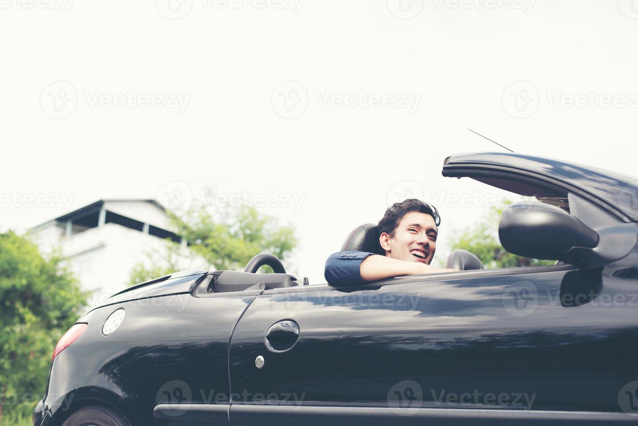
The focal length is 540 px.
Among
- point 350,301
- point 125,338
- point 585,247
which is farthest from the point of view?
point 125,338

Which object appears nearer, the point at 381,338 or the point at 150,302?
the point at 381,338

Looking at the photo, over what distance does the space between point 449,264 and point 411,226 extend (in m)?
0.37

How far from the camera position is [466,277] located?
1893 millimetres

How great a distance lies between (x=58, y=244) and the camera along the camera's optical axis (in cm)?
1573

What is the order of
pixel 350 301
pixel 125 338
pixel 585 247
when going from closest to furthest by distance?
1. pixel 585 247
2. pixel 350 301
3. pixel 125 338

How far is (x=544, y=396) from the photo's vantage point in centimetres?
162

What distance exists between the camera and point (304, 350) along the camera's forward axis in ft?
6.53

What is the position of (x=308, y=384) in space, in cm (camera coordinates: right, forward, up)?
(-4, 196, -62)

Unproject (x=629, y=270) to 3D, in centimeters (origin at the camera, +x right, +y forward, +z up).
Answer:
(94, 163, -17)

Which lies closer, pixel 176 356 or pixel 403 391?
pixel 403 391

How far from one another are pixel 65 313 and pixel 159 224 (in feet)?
72.9

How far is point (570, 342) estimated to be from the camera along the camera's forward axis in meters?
1.61

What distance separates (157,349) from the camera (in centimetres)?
235

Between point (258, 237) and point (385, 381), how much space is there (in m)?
25.3

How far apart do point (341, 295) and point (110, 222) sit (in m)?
36.5

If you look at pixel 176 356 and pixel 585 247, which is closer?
pixel 585 247

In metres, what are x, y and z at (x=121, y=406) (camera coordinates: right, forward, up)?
(-0.86, 2.35, -0.84)

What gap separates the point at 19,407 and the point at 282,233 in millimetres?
16316

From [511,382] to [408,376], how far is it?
330 mm

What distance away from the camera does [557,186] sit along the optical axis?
1.88 meters

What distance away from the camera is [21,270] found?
42.1 feet

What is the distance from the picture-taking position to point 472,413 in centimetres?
169
